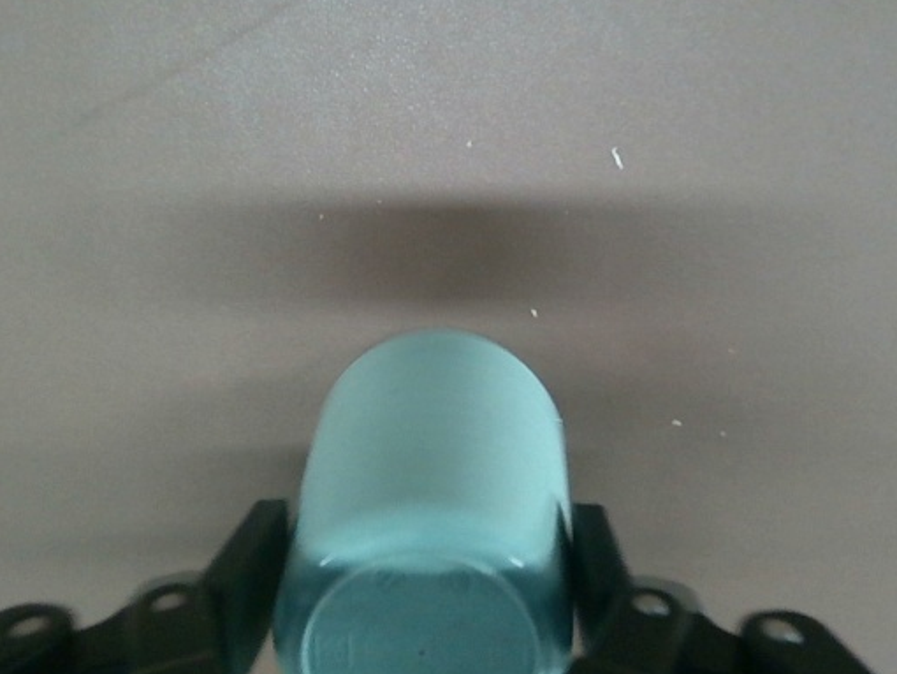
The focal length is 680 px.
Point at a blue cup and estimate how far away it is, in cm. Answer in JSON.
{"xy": [426, 585], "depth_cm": 11.8}
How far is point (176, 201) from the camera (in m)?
0.19
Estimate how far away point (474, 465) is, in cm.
13.6
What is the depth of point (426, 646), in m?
0.12
